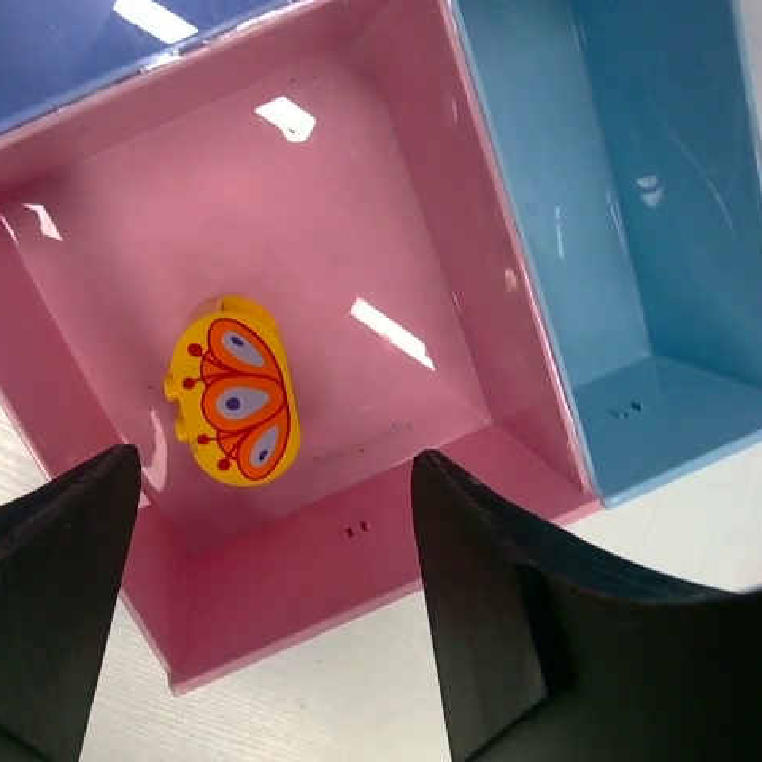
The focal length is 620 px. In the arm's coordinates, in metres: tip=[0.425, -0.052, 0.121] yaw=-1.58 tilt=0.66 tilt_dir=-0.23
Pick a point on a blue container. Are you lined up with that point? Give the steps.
Blue container: at (32, 64)
Where the gripper would land if lowered straight down: (246, 396)
Error right in the picture ≈ -0.067 m
Error up in the picture ≈ 0.109 m
Picture right, in the arm's axes = (cos(yaw), sin(yaw)) = (cos(-1.58), sin(-1.58)) = (-0.009, -1.000)
Picture up, in the arm's axes = (-sin(yaw), cos(yaw)) = (1.000, -0.009)
Move = error right × picture right + error up × picture up = -0.067 × (-0.009, -1.000) + 0.109 × (1.000, -0.009) = (0.110, 0.066) m
Target = tip + move = (0.425, -0.052) + (0.110, 0.066) = (0.535, 0.014) m
Length of the move = √(0.110² + 0.066²) = 0.128 m
Lined up (within 0.02 m)? 0.128 ≥ 0.02, so no
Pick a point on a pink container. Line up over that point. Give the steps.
Pink container: at (427, 208)
Where the gripper would land if lowered straight down: (246, 396)
Error right in the picture ≈ 0.068 m
Error up in the picture ≈ 0.064 m
Picture right, in the arm's axes = (cos(yaw), sin(yaw)) = (cos(-1.58), sin(-1.58)) = (-0.009, -1.000)
Picture up, in the arm's axes = (-sin(yaw), cos(yaw)) = (1.000, -0.009)
Move = error right × picture right + error up × picture up = 0.068 × (-0.009, -1.000) + 0.064 × (1.000, -0.009) = (0.063, -0.069) m
Target = tip + move = (0.425, -0.052) + (0.063, -0.069) = (0.488, -0.121) m
Length of the move = √(0.063² + (-0.069)²) = 0.093 m
Lined up before moving (within 0.02 m)? 0.093 ≥ 0.02, so no
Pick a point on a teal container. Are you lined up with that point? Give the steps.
Teal container: at (650, 240)
Where the gripper would land if lowered straight down: (246, 396)
Error right in the picture ≈ 0.153 m
Error up in the picture ≈ 0.053 m
Picture right, in the arm's axes = (cos(yaw), sin(yaw)) = (cos(-1.58), sin(-1.58)) = (-0.009, -1.000)
Picture up, in the arm's axes = (-sin(yaw), cos(yaw)) = (1.000, -0.009)
Move = error right × picture right + error up × picture up = 0.153 × (-0.009, -1.000) + 0.053 × (1.000, -0.009) = (0.052, -0.153) m
Target = tip + move = (0.425, -0.052) + (0.052, -0.153) = (0.477, -0.205) m
Length of the move = √(0.052² + (-0.153)²) = 0.162 m
Lined up (within 0.02 m)? 0.162 ≥ 0.02, so no
